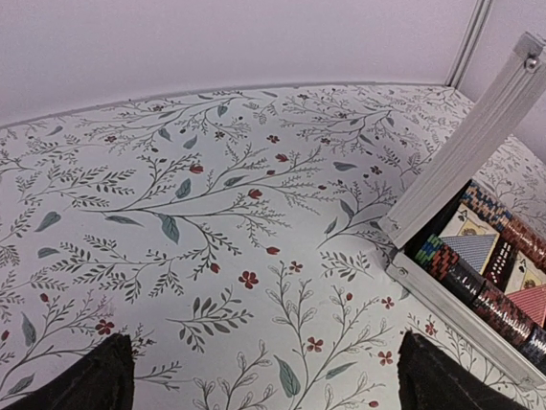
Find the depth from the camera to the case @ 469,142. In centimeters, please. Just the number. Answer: 19.1
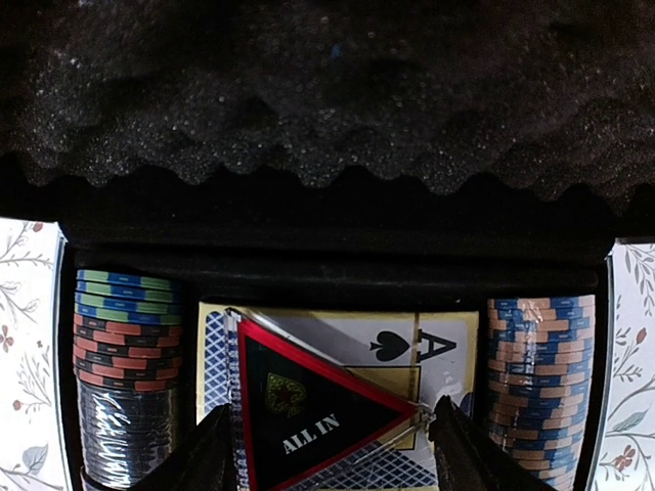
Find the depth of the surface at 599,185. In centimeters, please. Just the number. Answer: 7.2
